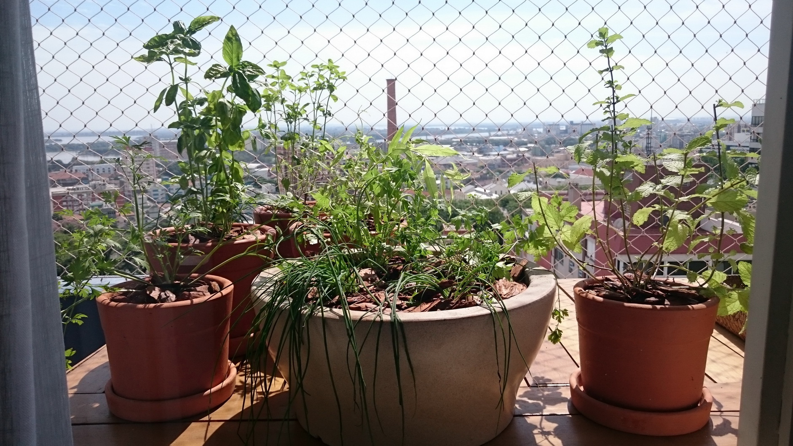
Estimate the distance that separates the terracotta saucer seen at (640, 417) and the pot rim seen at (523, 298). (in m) 0.28
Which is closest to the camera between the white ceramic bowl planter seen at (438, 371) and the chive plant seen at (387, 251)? white ceramic bowl planter
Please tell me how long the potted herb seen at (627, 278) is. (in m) 0.62
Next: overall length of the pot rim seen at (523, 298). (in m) 0.42
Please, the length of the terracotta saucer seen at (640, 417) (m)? 0.21
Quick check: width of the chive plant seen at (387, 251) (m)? 0.43
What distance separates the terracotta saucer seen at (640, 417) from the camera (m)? 1.24
